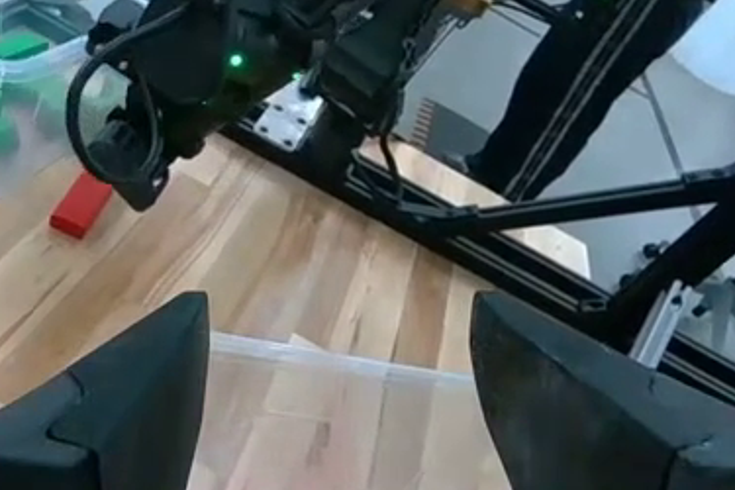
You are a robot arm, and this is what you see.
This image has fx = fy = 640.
Q: hmm, the lone red bar at (81, 208)... left of my hand or right?
A: From what I can see, left.
Q: Along the direction of approach, how far does the lone red bar at (81, 208) lie ahead of the tips?
A: Roughly 39.2 centimetres.
